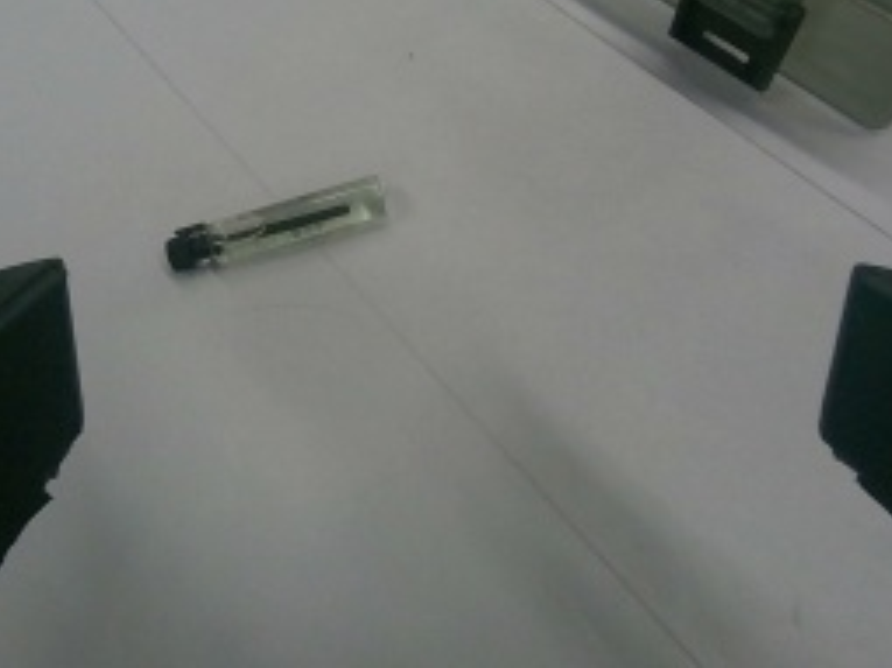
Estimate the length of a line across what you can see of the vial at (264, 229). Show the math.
Real size: about 5.2 cm
Opposite edges: (166, 257), (382, 197)
Apparent size = sqrt((382 - 166)^2 + (257 - 197)^2) = 224 px
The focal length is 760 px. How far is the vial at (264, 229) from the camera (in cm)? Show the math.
Distance from the camera = focal length * real size / apparent size = 760 * 5.2 / 224 = 17.6 cm
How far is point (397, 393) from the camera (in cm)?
16.0
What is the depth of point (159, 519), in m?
0.155
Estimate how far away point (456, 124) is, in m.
0.191
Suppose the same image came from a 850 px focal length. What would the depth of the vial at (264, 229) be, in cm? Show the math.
Distance from the camera = focal length * real size / apparent size = 850 * 5.2 / 224 = 19.7 cm
